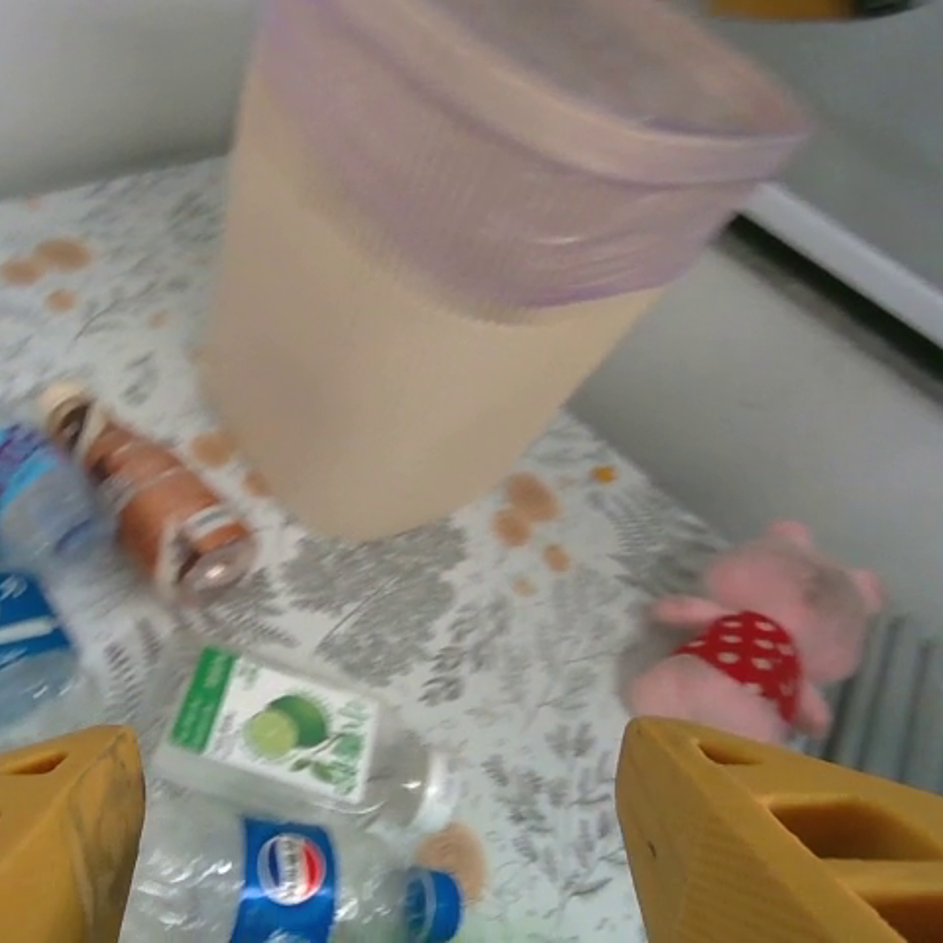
Input: In a straight line, is the blue-label bottle located at <279, 875> within 60 cm of where the gripper's fingertips are?
A. No
B. Yes
Output: B.
Input: To withdraw sideways from the lime-label bottle located at <285, 731>, should the gripper move to the left or to the right?
A. right
B. left
Output: A.
Input: i want the blue-label bottle located at <279, 875> where the bin located at <393, 334> is. how far left/right, up/down and forward/back in camera terms?
A. 4.7 cm to the right, 22.4 cm down and 6.7 cm forward
B. 4.7 cm to the left, 22.4 cm down and 6.7 cm forward
C. 4.7 cm to the left, 22.4 cm up and 6.7 cm forward
D. 4.7 cm to the right, 22.4 cm up and 6.7 cm forward
Output: D.
Input: Which is it in the photo: is the lime-label bottle located at <285, 731> up or down from the blue-label bottle located at <279, 875>?
A. down
B. up
Output: B.
